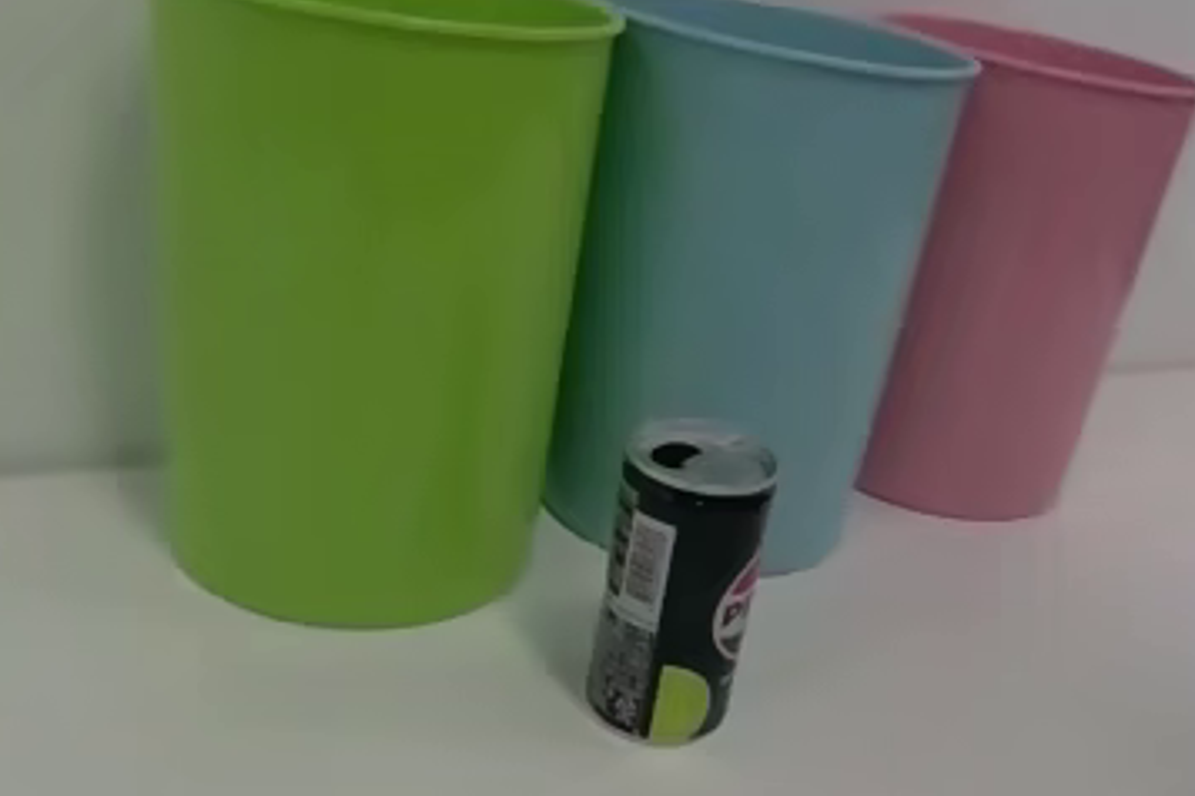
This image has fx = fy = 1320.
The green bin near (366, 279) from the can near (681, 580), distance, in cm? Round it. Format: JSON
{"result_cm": 14}
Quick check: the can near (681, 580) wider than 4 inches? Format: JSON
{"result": false}
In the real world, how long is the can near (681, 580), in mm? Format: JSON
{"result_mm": 111}
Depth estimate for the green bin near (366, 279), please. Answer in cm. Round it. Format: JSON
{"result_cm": 43}
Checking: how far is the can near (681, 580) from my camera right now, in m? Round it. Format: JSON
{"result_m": 0.43}
